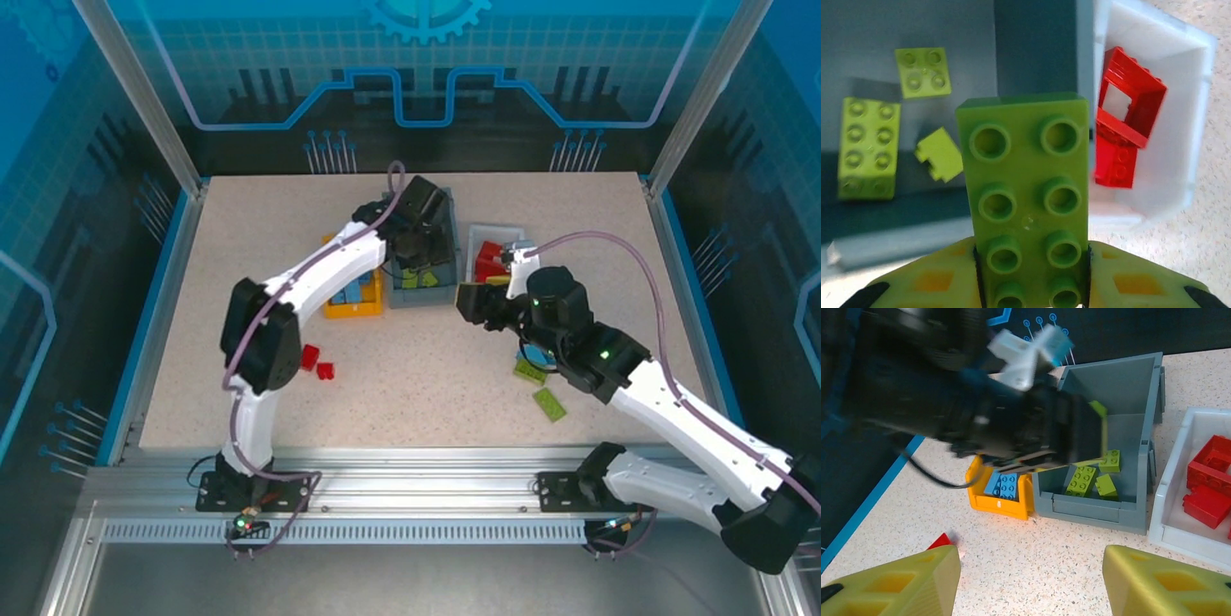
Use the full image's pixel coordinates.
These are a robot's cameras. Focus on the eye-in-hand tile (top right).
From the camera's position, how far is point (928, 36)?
0.199m

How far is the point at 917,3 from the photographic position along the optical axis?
0.637 ft

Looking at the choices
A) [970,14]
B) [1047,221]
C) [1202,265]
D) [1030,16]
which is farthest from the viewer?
[1202,265]

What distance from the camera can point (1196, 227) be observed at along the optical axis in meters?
0.347

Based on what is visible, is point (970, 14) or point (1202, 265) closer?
point (970, 14)

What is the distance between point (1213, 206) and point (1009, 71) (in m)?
0.341

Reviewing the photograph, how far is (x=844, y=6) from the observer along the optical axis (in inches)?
6.98

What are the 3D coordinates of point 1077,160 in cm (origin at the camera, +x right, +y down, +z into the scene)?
(1.3, 0.2, 6.8)

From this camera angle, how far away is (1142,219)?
24.4 centimetres

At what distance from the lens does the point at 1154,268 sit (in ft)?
0.222

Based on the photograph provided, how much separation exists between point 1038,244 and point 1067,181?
20 millimetres

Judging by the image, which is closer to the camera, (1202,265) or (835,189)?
(835,189)

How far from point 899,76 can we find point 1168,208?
240 mm

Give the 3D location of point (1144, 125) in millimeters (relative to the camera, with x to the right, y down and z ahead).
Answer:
(102, -24, 227)

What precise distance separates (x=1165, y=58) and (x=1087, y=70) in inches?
5.91

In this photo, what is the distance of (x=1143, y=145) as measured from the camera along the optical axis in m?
0.219

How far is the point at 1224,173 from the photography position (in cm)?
36.3
